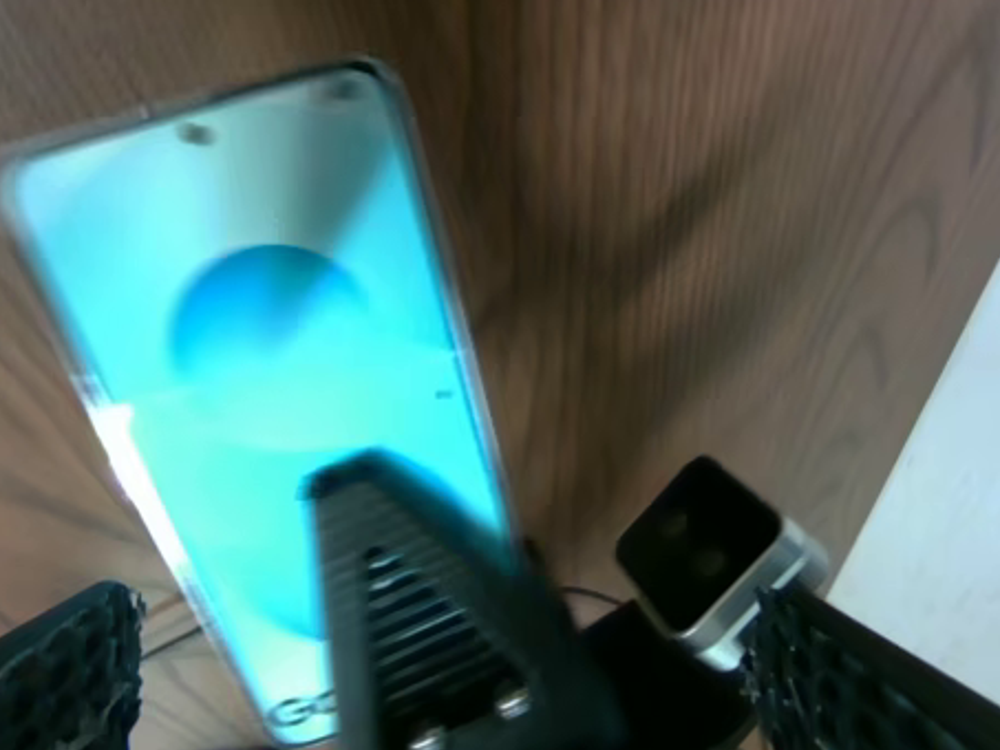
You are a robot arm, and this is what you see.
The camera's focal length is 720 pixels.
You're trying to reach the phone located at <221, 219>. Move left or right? left
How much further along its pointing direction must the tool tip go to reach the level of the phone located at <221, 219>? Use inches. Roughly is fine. 2
